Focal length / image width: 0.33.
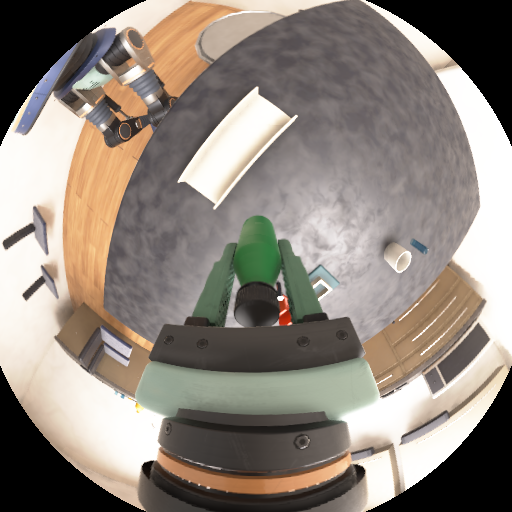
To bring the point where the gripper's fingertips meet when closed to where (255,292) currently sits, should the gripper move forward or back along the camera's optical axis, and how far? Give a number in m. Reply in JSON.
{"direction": "back", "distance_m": 0.082}

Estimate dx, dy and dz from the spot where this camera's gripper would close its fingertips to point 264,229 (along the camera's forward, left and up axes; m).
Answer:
(-0.013, -0.006, 0.017)

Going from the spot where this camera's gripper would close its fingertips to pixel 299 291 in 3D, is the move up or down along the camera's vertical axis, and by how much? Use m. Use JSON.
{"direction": "down", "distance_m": 0.028}

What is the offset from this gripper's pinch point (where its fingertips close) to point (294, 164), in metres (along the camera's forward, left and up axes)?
(0.103, -0.069, 0.160)

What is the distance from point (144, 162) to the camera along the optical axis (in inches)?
10.25

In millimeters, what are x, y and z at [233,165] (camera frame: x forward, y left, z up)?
(272, 41, 164)

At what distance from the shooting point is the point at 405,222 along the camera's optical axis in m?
0.309

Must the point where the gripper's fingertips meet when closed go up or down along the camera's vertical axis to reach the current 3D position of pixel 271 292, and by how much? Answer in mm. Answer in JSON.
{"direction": "down", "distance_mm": 28}

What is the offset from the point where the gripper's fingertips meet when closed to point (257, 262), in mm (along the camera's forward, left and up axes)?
(-56, 1, -12)

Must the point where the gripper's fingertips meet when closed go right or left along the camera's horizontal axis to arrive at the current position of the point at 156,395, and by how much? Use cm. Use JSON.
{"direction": "left", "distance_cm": 3.4}

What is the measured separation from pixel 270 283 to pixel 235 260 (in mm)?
36

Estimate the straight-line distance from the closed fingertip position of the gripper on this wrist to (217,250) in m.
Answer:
0.208

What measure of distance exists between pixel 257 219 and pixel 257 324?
121mm

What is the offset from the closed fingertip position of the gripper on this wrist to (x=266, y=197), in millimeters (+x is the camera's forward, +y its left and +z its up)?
(135, -18, 103)

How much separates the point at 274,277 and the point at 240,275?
2.3 cm

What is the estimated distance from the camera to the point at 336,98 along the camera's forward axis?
0.642ft

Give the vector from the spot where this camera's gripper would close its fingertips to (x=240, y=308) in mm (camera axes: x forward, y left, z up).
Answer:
(-83, 10, -35)

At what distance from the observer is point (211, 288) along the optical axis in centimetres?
10.1

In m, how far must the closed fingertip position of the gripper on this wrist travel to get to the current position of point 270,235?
0.025

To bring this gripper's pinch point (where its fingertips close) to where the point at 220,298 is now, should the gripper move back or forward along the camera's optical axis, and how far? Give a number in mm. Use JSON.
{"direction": "back", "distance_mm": 75}
